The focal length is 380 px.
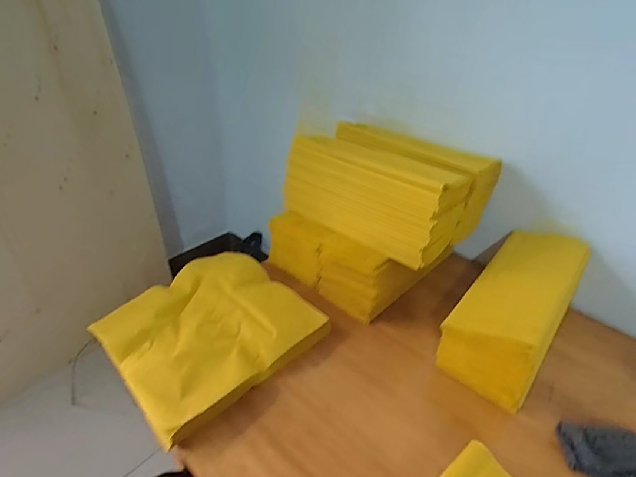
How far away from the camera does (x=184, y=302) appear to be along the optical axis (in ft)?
2.112

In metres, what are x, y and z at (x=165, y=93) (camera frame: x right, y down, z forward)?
(-0.443, -0.420, 1.111)

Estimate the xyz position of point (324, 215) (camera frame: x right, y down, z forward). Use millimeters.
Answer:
(13, -42, 708)

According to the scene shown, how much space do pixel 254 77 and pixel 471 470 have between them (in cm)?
124.5

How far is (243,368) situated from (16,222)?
27.71 inches

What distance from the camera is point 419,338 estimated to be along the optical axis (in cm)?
67.3

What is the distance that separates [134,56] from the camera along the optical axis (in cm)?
102.2

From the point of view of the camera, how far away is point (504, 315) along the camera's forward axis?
1.674 ft

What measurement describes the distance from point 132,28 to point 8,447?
1.120 m

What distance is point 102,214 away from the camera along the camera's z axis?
1.038 metres

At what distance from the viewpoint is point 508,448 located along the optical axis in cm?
50.5

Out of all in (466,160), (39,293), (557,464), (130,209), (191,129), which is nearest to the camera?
(557,464)

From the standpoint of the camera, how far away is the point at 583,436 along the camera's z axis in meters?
0.489

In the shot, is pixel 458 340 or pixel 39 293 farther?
pixel 39 293

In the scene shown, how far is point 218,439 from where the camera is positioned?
49.1 cm

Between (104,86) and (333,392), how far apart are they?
928 mm

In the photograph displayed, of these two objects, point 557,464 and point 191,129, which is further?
point 191,129

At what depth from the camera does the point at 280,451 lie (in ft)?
1.595

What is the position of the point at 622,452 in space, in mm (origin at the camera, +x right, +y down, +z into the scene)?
(380, 267, 477)

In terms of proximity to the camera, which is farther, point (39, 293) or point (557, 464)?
point (39, 293)

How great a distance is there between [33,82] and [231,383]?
2.609 ft

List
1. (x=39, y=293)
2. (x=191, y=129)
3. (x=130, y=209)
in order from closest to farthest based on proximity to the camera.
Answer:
(x=39, y=293) → (x=130, y=209) → (x=191, y=129)

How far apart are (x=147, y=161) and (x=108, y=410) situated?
692 millimetres
